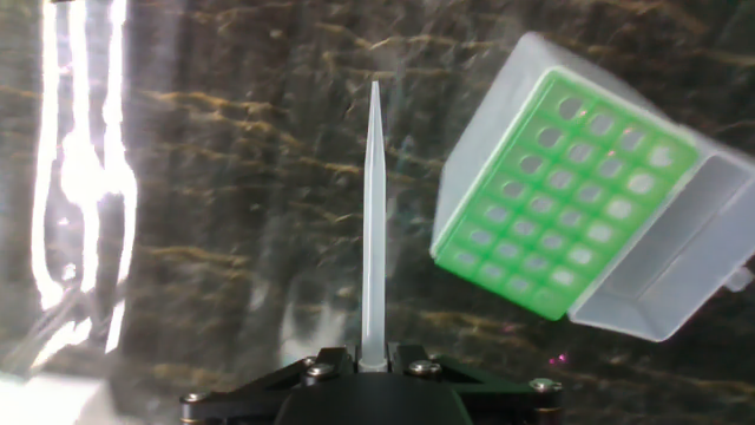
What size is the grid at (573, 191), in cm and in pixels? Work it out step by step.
Real span ≈ 12.1 cm
Edge pixels: (506, 298), (625, 109)
Apparent span = √((625 − 506)² + (298 − 109)²) = 223 px
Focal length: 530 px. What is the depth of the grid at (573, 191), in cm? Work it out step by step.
Depth = focal length × real span / apparent span = 530 × 12.1 / 223 = 28.8 cm
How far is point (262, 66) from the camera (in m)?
0.407
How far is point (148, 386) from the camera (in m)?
0.580
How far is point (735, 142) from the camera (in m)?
0.390
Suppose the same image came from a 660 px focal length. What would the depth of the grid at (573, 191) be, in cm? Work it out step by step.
Depth = focal length × real span / apparent span = 660 × 12.1 / 223 = 35.8 cm
